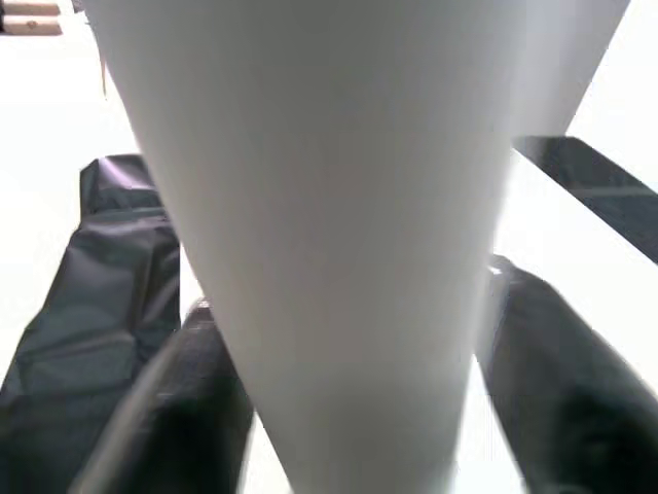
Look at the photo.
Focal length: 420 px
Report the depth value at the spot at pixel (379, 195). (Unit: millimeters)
roughly 49 mm
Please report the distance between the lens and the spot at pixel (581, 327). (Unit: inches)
roughly 2.5 in
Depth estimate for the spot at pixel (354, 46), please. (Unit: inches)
roughly 1.5 in
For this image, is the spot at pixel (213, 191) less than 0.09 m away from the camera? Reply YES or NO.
YES
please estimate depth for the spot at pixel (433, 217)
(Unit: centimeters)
roughly 5.2 cm
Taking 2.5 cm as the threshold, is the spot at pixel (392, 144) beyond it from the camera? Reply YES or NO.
YES
